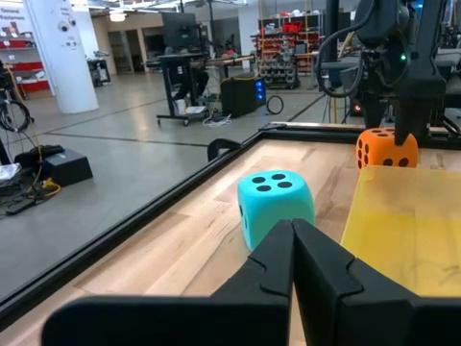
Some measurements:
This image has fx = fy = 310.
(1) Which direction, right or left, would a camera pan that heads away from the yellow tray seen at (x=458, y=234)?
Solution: Left.
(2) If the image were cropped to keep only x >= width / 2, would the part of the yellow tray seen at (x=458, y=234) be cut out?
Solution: No.
